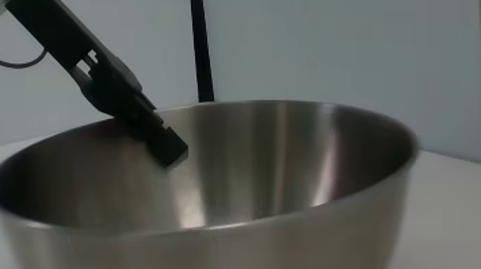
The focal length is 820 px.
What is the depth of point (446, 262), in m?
0.475
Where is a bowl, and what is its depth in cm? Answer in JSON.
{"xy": [239, 258], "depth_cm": 32.3}
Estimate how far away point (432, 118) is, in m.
0.689
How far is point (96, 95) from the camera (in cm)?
48.8
